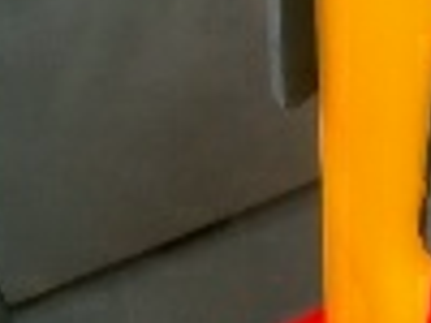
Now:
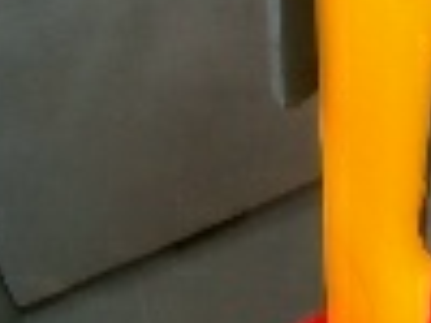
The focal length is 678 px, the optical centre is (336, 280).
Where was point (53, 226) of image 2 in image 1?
[43, 227]
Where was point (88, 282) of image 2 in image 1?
[76, 281]
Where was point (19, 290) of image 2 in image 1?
[9, 289]
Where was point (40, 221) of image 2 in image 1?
[30, 222]
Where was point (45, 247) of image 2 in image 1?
[34, 247]
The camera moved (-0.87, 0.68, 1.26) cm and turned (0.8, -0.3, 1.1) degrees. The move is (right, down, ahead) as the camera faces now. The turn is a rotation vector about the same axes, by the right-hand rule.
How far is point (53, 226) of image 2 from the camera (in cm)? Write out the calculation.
In image 1: (43, 227)
Lens distortion: small, but non-square pixels can throw off triangulation
Estimated depth ≈ 31.7 cm
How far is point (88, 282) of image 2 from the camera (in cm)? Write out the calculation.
In image 1: (76, 281)
Lens distortion: small
Without the rotation = (76, 281) rotated by (-0.8, 0.3, -1.1) degrees = (80, 295)
Parallax in y = 295 - 282 = 13 px
Pixels from centre = 295 - 280 = 15 px
Depth = (focal length × move down - pixels from centre × move ahead) / parallax = (678 × 0.68 - 15 × 1.26) / 13 = (461.04 - 18.9) / 13 = 442.14 / 13 = 34.0 cm
